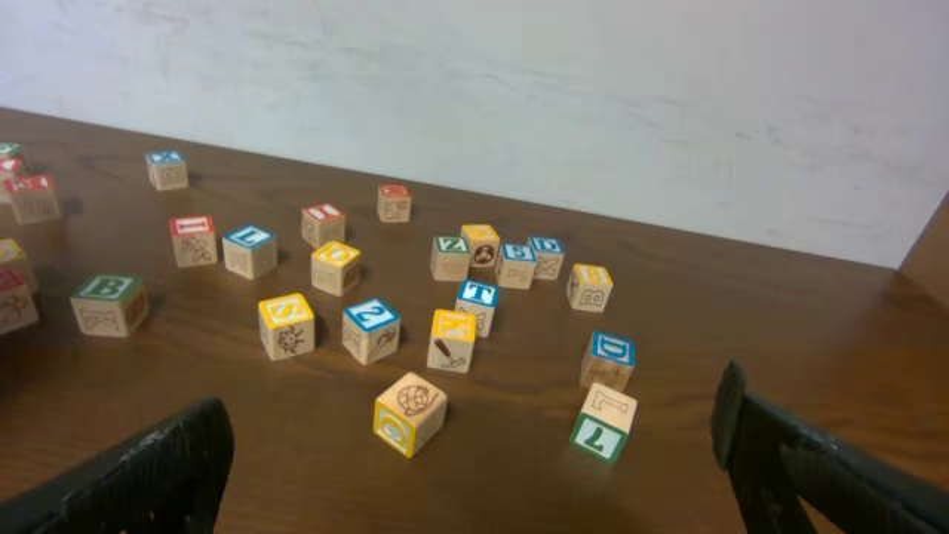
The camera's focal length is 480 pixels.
Prompt: How far to go forward till I'm level with the green block located at (598, 438)? Give it in centimetres.
Response: 15.2cm

Prompt: Along the gripper's pointing direction, how far is the fingertip plane from the pale block located at (285, 313)? Give it in centimetres.
Response: 20.3cm

Prompt: gripper to the green block located at (598, 438): go left or go right?
Response: right

Prompt: sideways offset the pale block located at (285, 313) vs gripper
Give it in centimetres.
Response: 12.4cm left

